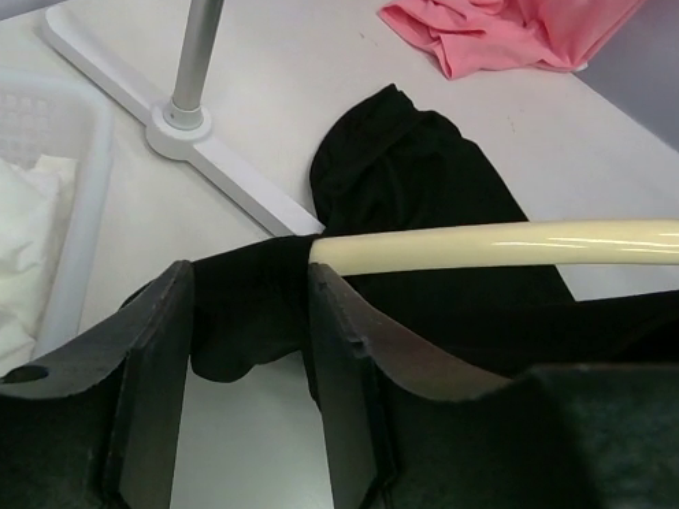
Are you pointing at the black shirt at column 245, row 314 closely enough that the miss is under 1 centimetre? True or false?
False.
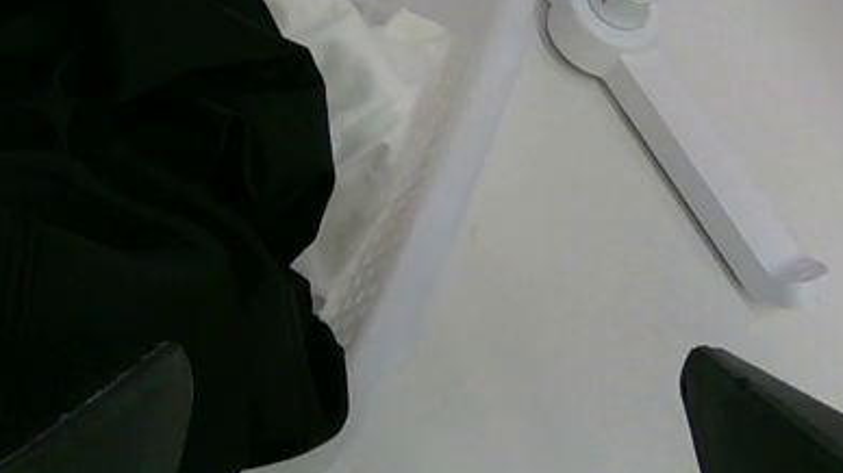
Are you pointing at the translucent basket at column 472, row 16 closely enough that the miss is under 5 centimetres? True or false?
False.
